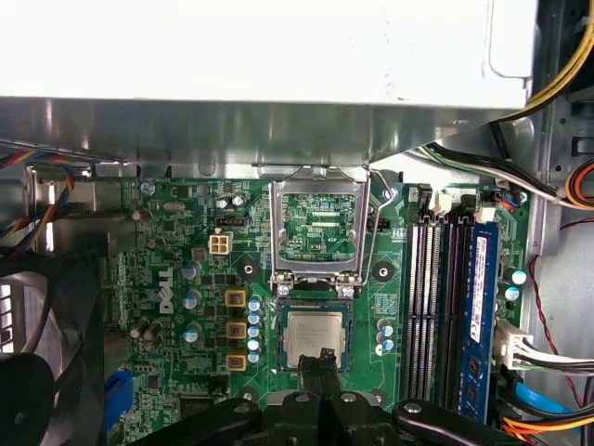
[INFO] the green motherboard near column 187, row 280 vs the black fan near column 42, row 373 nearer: the black fan
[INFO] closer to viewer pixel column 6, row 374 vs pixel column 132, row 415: pixel column 6, row 374
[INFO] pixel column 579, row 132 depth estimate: 20.2 cm
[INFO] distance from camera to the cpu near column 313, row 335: 20.1 cm
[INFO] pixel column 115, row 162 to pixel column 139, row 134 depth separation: 10.7 cm
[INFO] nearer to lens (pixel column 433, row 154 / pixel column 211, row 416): pixel column 211, row 416
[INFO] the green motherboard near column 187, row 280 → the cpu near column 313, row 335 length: 7.7 cm
